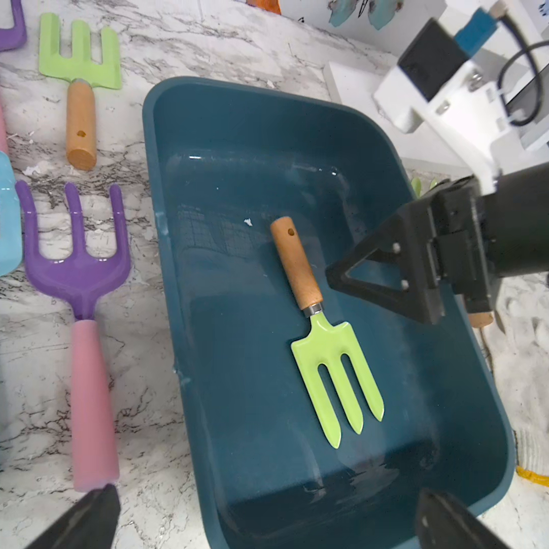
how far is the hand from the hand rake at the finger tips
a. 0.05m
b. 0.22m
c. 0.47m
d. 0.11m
b.
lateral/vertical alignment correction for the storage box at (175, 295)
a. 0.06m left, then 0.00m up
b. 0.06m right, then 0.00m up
a.
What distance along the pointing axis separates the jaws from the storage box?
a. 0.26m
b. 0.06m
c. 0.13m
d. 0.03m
c.
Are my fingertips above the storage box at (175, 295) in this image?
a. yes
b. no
b.
